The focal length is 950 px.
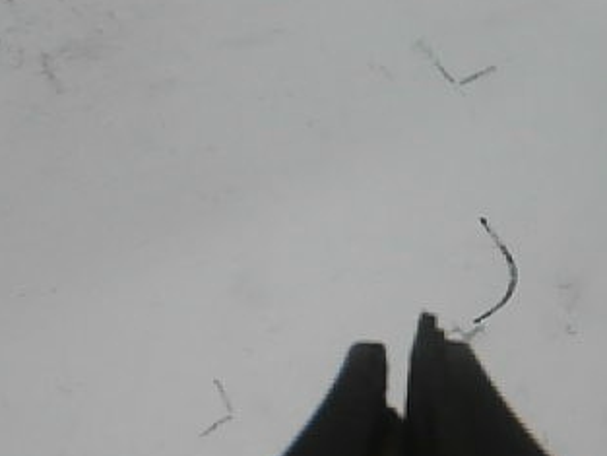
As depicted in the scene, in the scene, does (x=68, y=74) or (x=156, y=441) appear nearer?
(x=156, y=441)

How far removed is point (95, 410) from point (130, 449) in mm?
19

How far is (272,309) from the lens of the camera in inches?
13.55

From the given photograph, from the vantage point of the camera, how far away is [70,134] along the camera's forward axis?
0.385m

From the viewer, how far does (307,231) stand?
1.171 feet

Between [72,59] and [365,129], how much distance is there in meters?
0.125

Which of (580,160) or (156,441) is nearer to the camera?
(156,441)

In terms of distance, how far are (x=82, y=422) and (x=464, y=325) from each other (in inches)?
5.23

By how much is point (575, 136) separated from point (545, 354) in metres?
0.091

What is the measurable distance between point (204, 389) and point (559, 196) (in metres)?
0.148

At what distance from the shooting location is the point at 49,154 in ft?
1.252

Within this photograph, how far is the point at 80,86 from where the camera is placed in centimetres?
39.6

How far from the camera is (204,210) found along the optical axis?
0.365m

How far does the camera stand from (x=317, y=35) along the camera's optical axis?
398mm

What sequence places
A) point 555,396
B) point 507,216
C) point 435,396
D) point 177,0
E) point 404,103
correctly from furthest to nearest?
point 177,0, point 404,103, point 507,216, point 555,396, point 435,396

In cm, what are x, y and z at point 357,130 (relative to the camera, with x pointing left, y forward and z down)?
(-2.1, 37.5, -3.8)

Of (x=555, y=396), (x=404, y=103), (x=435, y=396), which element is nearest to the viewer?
(x=435, y=396)

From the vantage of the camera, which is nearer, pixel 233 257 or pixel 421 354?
pixel 421 354

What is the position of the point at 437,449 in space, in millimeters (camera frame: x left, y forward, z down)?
(-13, 95, 22)

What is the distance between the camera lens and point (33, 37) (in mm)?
409

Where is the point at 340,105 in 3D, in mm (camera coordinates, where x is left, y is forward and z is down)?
(-15, 382, -49)

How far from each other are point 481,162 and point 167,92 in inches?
5.11

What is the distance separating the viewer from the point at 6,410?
1.104ft
